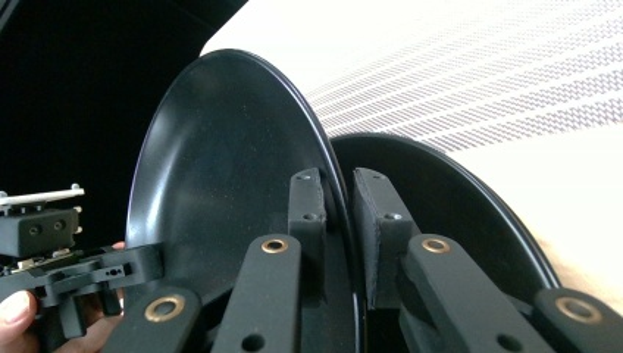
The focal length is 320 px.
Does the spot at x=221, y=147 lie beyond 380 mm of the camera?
No.

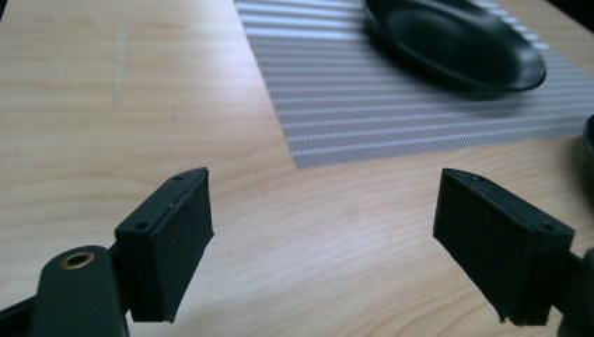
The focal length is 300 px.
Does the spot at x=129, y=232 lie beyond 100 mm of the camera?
No.

